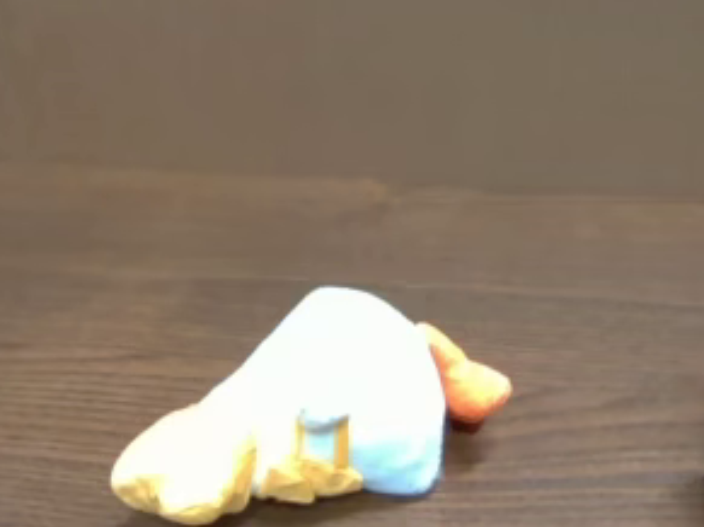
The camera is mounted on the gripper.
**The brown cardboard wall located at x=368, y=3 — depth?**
About 55.4 cm

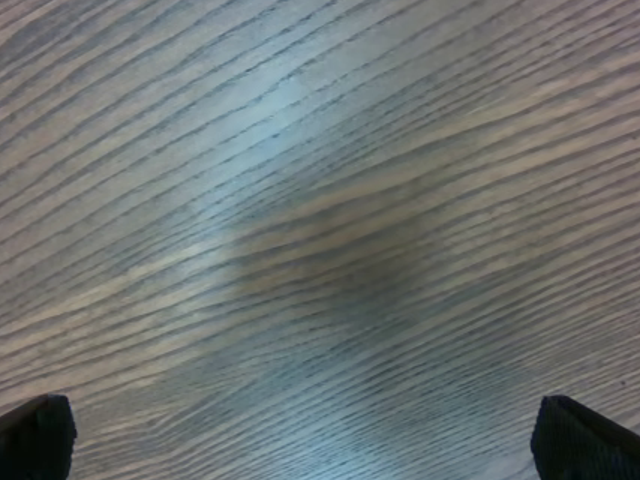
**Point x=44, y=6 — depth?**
About 20.8 cm

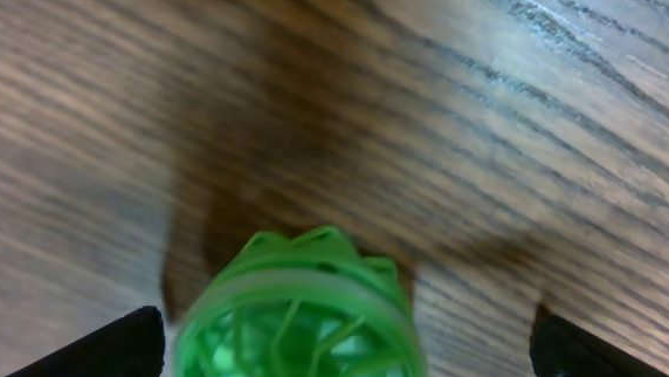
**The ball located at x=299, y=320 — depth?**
About 7.1 cm

